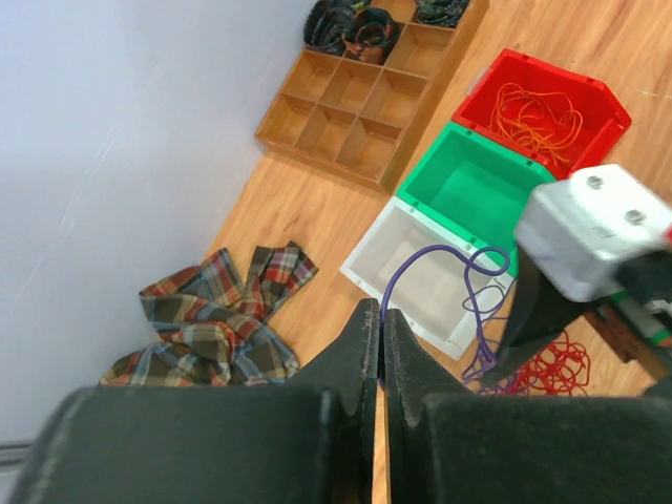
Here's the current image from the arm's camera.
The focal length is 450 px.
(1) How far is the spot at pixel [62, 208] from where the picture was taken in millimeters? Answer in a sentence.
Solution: I'd say 615 mm.
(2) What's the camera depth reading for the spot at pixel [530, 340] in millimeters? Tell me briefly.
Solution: Roughly 259 mm from the viewpoint.
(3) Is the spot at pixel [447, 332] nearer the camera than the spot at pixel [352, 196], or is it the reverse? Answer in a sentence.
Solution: The spot at pixel [447, 332] is closer.
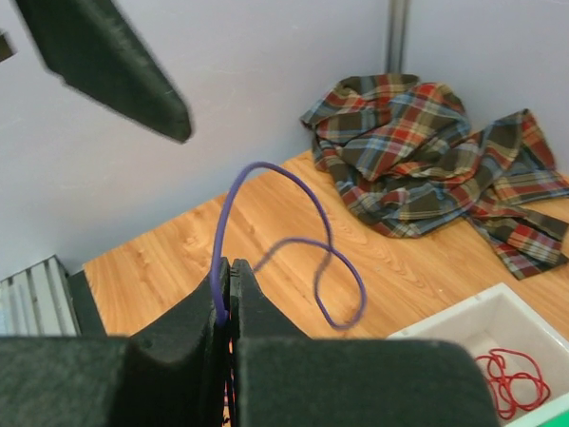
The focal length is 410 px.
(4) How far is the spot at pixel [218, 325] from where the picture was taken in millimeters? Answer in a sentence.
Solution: I'd say 87 mm.
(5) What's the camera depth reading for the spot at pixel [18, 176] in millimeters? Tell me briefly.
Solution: Roughly 552 mm from the viewpoint.
